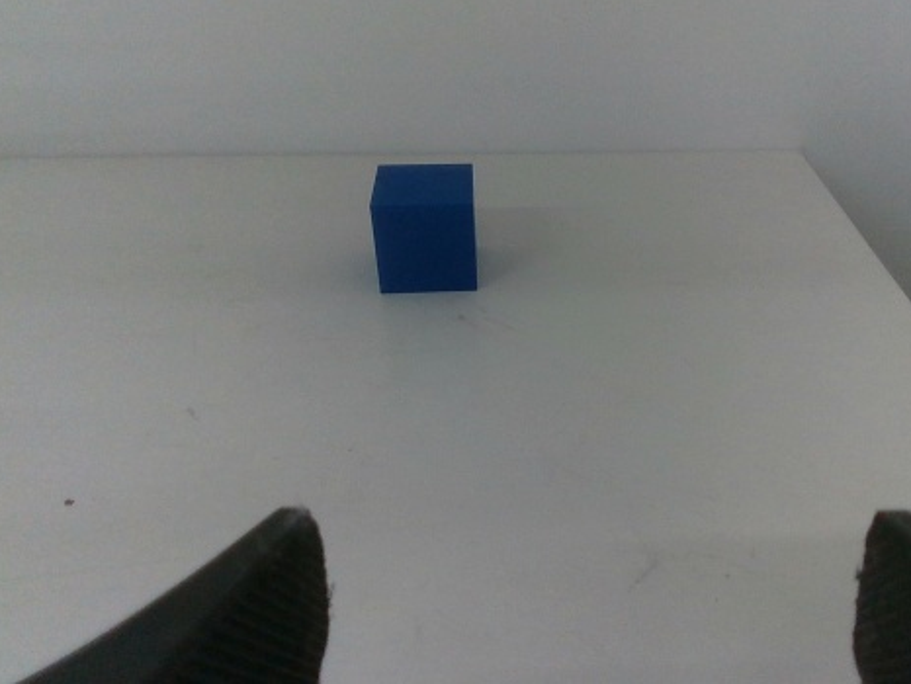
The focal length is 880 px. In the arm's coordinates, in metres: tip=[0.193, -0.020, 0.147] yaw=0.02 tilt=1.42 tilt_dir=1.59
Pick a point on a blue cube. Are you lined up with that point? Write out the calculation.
Blue cube: at (425, 192)
Spot straight below the gripper: below the picture
Gap right in the picture ≈ -0.069 m
Gap up in the picture ≈ 0.343 m
Picture right, in the arm's axes = (cos(yaw), sin(yaw)) = (cos(0.02), sin(0.02)) = (1.000, 0.020)
Picture up, in the arm's axes = (-sin(yaw), cos(yaw)) = (-0.020, 1.000)
Move = gap right × picture right + gap up × picture up = -0.069 × (1.000, 0.020) + 0.343 × (-0.020, 1.000) = (-0.076, 0.342) m
Goal = tip + move = (0.193, -0.020) + (-0.076, 0.342) = (0.117, 0.322) m
Distance to move = √((-0.076)² + 0.342²) = 0.350 m
Lined up (within 0.02 m)? 0.350 ≥ 0.02, so no
